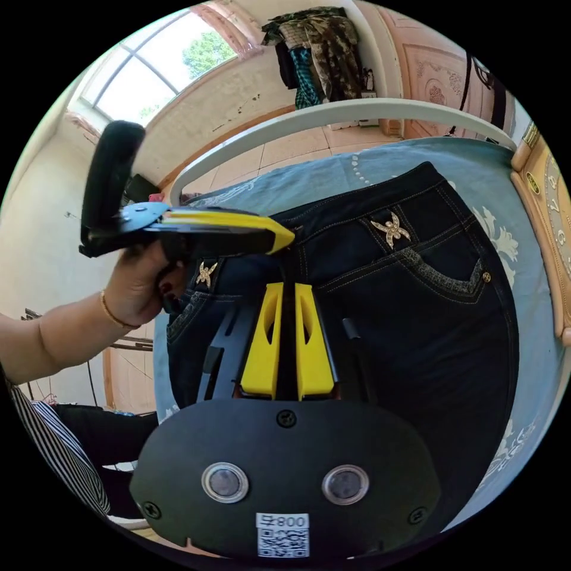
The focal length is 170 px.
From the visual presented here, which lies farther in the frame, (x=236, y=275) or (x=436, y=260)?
(x=236, y=275)

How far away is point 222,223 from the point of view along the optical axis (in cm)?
10.4

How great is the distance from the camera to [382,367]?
0.105 m

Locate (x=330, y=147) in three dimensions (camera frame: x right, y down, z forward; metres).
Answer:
(0.294, -0.975, 0.871)

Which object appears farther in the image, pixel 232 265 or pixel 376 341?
pixel 232 265

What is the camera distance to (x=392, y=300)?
11.6 cm

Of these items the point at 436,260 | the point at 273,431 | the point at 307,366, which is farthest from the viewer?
the point at 436,260

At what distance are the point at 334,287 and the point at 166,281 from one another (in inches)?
5.35

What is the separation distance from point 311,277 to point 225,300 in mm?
97

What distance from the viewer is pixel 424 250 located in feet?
0.363

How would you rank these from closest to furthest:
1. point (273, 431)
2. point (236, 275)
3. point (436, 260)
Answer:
point (273, 431) < point (436, 260) < point (236, 275)

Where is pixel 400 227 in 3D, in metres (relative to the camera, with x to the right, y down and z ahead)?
(0.100, -0.057, 0.123)

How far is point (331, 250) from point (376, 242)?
0.040 metres

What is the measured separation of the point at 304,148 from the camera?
0.959m

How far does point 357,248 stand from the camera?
0.133 metres

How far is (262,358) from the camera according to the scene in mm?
71

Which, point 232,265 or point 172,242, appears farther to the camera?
point 232,265

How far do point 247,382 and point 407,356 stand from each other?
0.114 meters

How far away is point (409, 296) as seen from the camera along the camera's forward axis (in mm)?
112

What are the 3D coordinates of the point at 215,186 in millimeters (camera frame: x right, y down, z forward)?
(-637, -931, 1241)

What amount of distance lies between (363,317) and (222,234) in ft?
0.384

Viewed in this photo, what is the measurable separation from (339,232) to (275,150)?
1429 millimetres

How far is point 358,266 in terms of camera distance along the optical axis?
0.428ft
